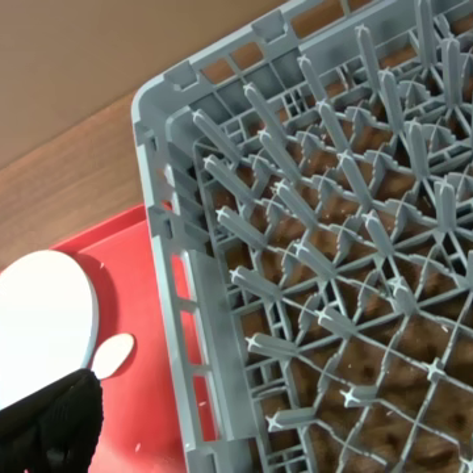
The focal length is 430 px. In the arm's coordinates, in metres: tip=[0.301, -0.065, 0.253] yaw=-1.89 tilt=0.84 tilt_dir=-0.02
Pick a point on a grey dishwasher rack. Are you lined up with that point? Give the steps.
Grey dishwasher rack: pixel (446, 225)
Going straight down, the gripper lands at: (405, 397)
Gap right in the image ~ 0.044 m
Gap up in the image ~ 0.127 m
Image right, in the arm's axes = (cos(yaw), sin(yaw)) = (cos(-1.89), sin(-1.89)) = (-0.314, -0.949)
Image up, in the arm's axes = (-sin(yaw), cos(yaw)) = (0.949, -0.314)
Move = gap right * image right + gap up * image up = 0.044 * (-0.314, -0.949) + 0.127 * (0.949, -0.314) = (0.107, -0.082) m
Target = tip + move = (0.301, -0.065) + (0.107, -0.082) = (0.408, -0.147) m
Length of the move = sqrt(0.107**2 + (-0.082)**2) = 0.135 m
Lined up (within 0.02 m)? 0.135 >= 0.02, so no
